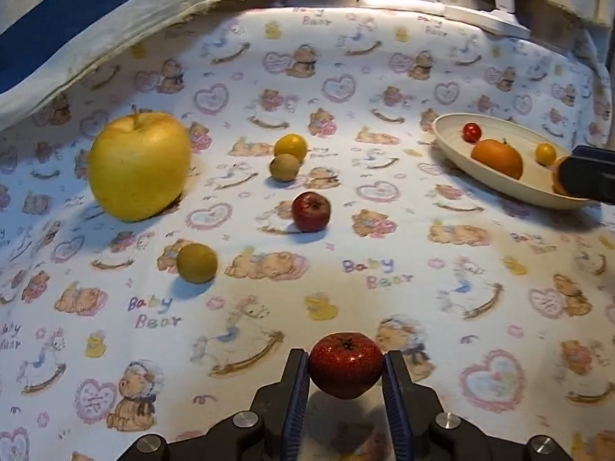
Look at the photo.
<question>Any idea how wide the small red fruit at column 344, row 364 is?</question>
<answer>About 0.026m.</answer>
<question>Compare the depth of the plate at column 494, row 179 and the yellow apple at column 139, row 157. Which is farther?</question>
<answer>The plate.</answer>
<question>What is the depth value of the small red fruit at column 344, row 364?</question>
<answer>About 0.109m.</answer>
